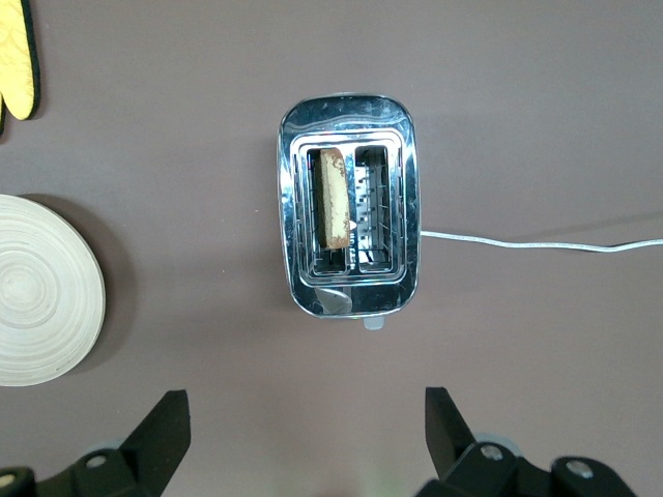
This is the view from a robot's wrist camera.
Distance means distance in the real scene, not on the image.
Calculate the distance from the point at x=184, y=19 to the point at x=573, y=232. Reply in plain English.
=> Measured point to point, the point at x=184, y=19 and the point at x=573, y=232 are 66.7 cm apart.
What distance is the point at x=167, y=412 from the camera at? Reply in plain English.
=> The distance between the lens and the point at x=167, y=412 is 13.2 cm.
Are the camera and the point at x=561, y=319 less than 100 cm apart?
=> yes
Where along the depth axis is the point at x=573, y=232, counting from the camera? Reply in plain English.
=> Looking through the camera, the point at x=573, y=232 is about 61.9 cm away.
